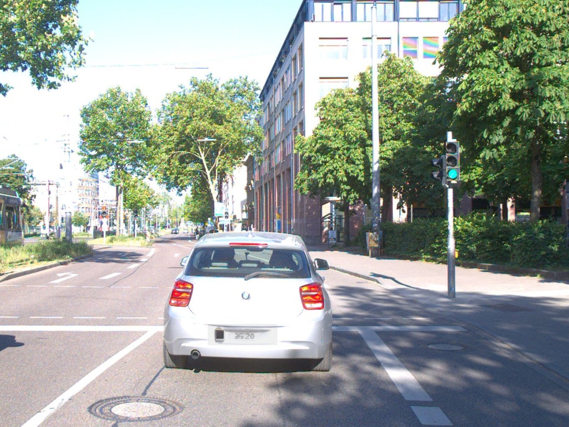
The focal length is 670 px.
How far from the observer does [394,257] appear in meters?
31.0

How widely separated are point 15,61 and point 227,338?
14.7 meters

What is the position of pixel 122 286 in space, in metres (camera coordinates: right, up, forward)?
(-4.07, -1.76, 16.75)

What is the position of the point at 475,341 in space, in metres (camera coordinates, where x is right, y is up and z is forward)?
(2.57, -1.63, 9.12)

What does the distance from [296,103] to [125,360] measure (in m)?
59.7

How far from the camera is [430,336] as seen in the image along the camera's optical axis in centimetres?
973

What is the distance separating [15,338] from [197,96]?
71108mm

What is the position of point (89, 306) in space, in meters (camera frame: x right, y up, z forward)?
(-3.73, -1.68, 12.70)

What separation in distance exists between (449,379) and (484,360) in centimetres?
132

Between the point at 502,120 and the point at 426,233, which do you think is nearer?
the point at 502,120

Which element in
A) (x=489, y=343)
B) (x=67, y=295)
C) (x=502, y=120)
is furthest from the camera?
(x=502, y=120)

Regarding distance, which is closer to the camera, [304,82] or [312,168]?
[312,168]

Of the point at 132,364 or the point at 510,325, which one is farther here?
the point at 510,325

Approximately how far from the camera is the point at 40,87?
1834 centimetres

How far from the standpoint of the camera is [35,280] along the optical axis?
18294mm

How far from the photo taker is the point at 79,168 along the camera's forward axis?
214 ft

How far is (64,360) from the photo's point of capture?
7347 millimetres

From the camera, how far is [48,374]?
22.0 ft

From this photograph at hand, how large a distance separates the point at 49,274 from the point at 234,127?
58073 millimetres

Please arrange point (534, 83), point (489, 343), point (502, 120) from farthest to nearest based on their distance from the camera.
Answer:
point (502, 120), point (534, 83), point (489, 343)

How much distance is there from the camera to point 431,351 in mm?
8440

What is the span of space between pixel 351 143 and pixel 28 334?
28.6 m

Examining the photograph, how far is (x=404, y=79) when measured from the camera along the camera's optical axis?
3533cm
